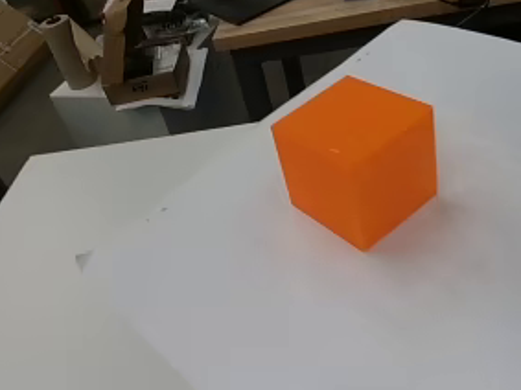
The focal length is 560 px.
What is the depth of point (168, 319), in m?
0.246
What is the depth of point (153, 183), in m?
0.618
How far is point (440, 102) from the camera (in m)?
0.316
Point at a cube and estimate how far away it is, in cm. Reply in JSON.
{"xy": [356, 149], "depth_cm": 22.5}
